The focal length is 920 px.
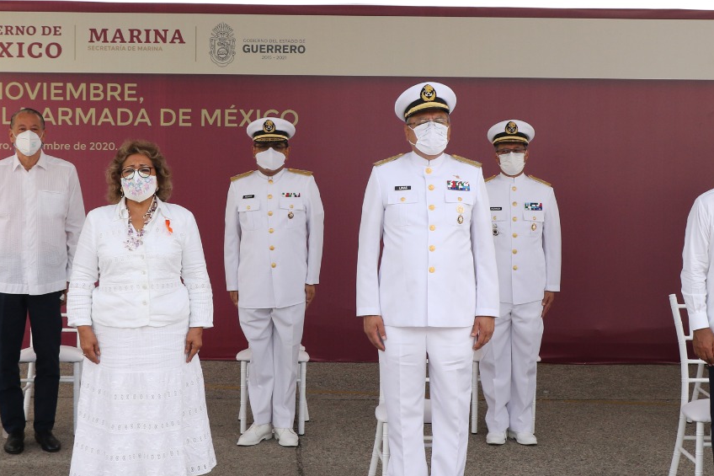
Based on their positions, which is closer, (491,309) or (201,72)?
(491,309)

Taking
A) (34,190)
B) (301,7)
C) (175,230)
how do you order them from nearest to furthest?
(175,230) → (34,190) → (301,7)

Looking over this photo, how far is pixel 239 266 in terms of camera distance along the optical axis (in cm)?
536

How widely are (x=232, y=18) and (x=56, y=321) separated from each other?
3.02m

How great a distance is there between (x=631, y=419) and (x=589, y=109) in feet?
8.33

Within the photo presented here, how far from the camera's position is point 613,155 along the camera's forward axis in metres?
7.46

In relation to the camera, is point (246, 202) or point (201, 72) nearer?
point (246, 202)

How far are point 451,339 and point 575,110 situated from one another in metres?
3.90

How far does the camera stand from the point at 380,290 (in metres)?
4.09

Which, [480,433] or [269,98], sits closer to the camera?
[480,433]

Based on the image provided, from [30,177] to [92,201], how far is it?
2.11m

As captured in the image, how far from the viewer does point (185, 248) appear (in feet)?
13.0

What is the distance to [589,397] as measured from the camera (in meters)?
6.64

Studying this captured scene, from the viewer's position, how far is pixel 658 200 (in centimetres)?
751

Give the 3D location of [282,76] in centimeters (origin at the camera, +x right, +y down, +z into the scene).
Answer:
(-58, -125, 710)

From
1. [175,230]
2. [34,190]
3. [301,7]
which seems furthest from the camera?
[301,7]

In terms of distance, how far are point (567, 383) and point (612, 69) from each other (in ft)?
8.08

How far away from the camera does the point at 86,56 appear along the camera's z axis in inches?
273

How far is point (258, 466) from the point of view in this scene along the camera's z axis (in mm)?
4825

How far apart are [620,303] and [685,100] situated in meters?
1.68

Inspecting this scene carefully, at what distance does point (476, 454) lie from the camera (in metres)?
5.16

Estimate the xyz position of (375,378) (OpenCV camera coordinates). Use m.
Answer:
(0.14, 1.06, 6.96)

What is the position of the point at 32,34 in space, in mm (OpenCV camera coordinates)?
(-2480, -1558, 6902)
